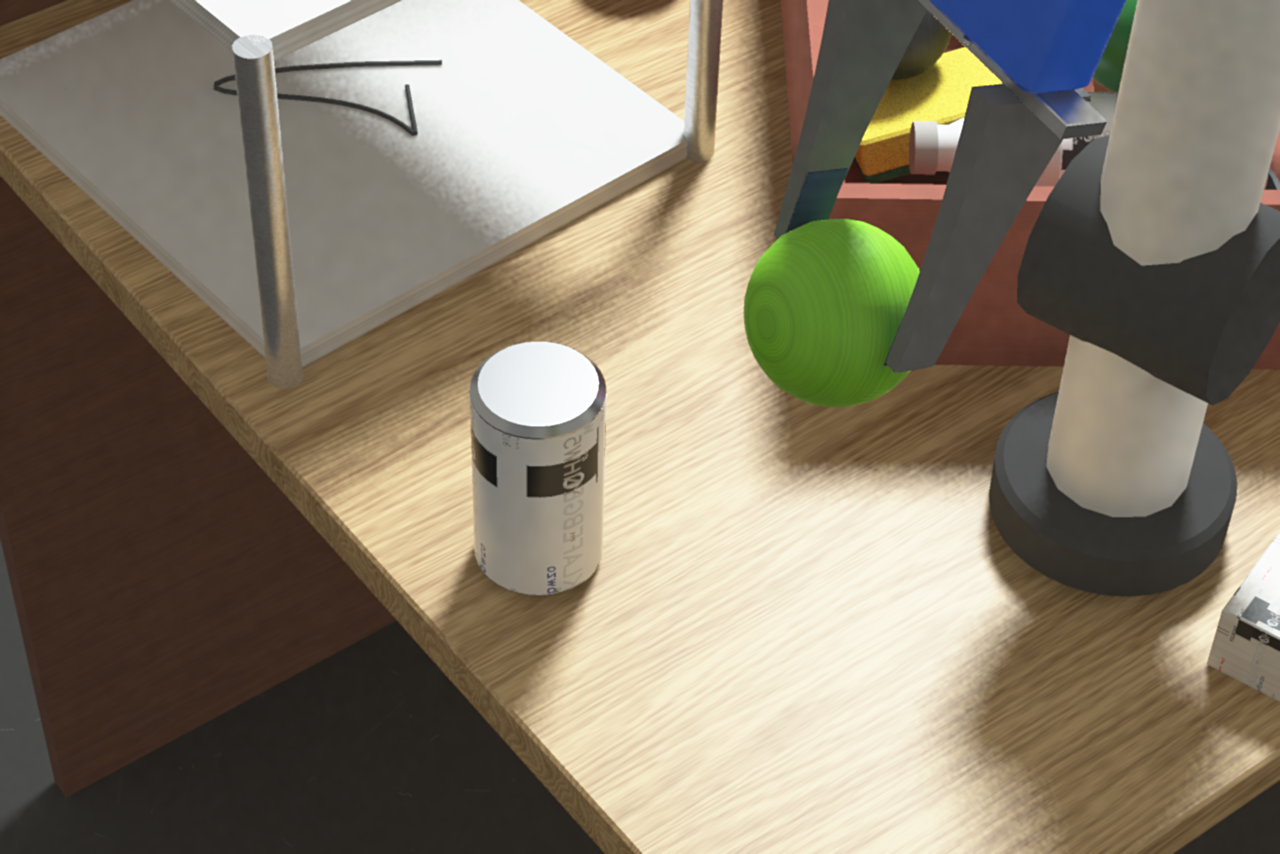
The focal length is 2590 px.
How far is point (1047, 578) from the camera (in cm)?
132.9
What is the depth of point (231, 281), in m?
1.450
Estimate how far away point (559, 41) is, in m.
1.613
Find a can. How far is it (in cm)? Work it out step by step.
Position in the image: (538, 467)
Opposite edges: (538, 342), (538, 595)
Span in the image = 595 − 342 = 253 px
Real span ≈ 13.2 cm
Depth = focal length × real span / span in the image = 2590 × 13.2 / 253 = 135.1 cm
